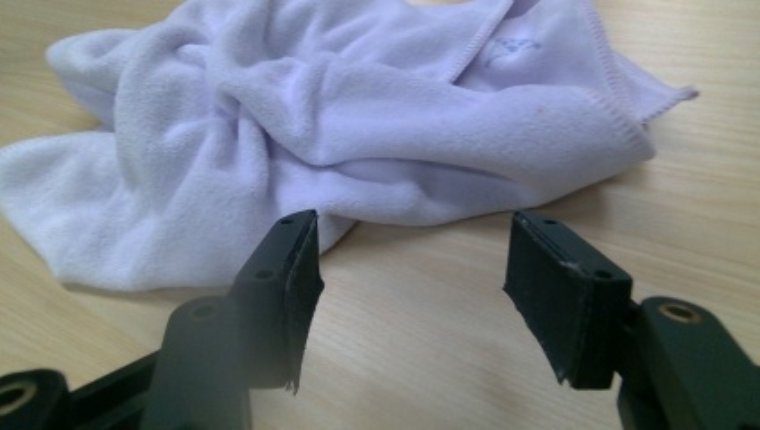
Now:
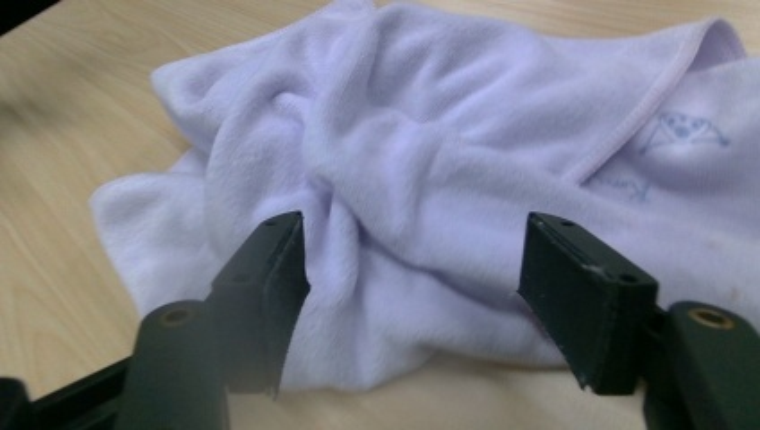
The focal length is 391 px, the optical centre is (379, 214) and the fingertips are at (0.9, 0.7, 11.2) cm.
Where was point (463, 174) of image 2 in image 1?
[348, 83]
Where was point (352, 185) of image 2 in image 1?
[253, 96]
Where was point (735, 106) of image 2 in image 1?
[542, 24]
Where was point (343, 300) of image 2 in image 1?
[256, 192]
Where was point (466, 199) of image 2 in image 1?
[354, 104]
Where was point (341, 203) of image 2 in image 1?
[247, 117]
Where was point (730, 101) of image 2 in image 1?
[539, 22]
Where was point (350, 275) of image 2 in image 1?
[261, 172]
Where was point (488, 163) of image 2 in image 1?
[366, 70]
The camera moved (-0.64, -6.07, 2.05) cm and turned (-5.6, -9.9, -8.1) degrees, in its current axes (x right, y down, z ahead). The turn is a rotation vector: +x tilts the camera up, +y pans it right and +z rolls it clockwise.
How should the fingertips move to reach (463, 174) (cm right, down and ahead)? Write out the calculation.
In image 1: (348, 83)
Lens distortion: small
Corrected for the turn = (348, 83) rotated by (5.6, 9.9, 8.1) degrees = (438, 40)
Parallax in y = 40 - 174 = -134 px
Pixels from centre = 40 - 214 = -174 px
Depth = (focal length * move down - pixels from centre * move ahead) / parallax = (391 * (-6.07) - (-174) * 2.05) / (-134) = (-2373.37 - (-356.7)) / (-134) = -2016.67 / (-134) = 15.0 cm
Right of the camera = (x - centre x) * depth / focal length = (463 - 379) * 15.0 / 391 = 3.2 cm
Down from the camera = (y - centre y) * depth / focal length = (174 - 214) * 15.0 / 391 = -1.5 cm
From the fingertips = (right, down, depth) - fingertips = (3.2, -1.5, 15.0) - (0.9, 0.7, 11.2) = (2.3, -2.2, 3.8) cm
Between the fingers? no
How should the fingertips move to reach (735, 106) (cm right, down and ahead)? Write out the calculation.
In image 1: (542, 24)
Lens distortion: small
Corrected for the turn = (542, 24) rotated by (5.6, 9.9, 8.1) degrees = (674, -14)
Parallax in y = -14 - 106 = -120 px
Pixels from centre = -14 - 214 = -228 px
Depth = (focal length * move down - pixels from centre * move ahead) / parallax = (391 * (-6.07) - (-228) * 2.05) / (-120) = (-2373.37 - (-467.4)) / (-120) = -1905.97 / (-120) = 15.9 cm
Right of the camera = (x - centre x) * depth / focal length = (735 - 379) * 15.9 / 391 = 14.5 cm
Down from the camera = (y - centre y) * depth / focal length = (106 - 214) * 15.9 / 391 = -4.4 cm
From the fingertips = (right, down, depth) - fingertips = (14.5, -4.4, 15.9) - (0.9, 0.7, 11.2) = (13.6, -5.1, 4.7) cm
Between the fingers? no
